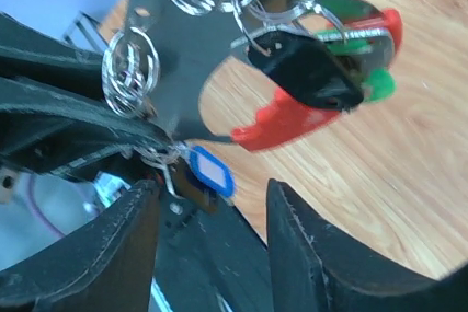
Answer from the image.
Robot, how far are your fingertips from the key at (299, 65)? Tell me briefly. Around 5.1 centimeters, I'd say.
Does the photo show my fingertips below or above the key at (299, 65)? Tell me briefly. The fingertips appear below the key at (299, 65) in the photo.
